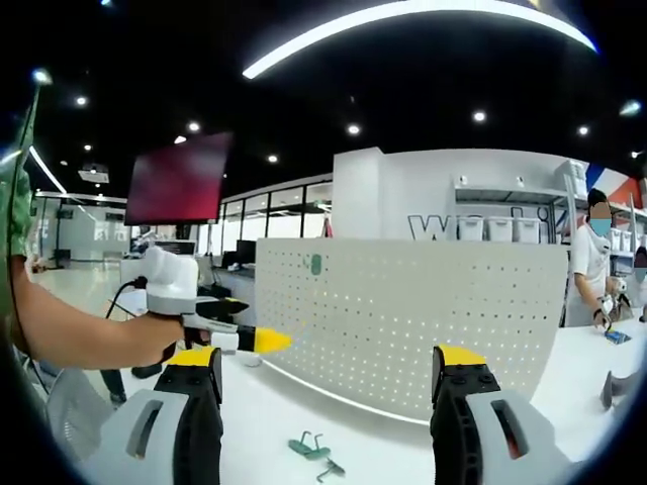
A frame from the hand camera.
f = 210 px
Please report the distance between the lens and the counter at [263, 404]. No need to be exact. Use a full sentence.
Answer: The counter at [263, 404] appears at a camera distance of 37 cm.
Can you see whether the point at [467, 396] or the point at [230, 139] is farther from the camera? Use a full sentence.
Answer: In this photo, of the point at [467, 396] and the point at [230, 139], the more distant one is the point at [230, 139].
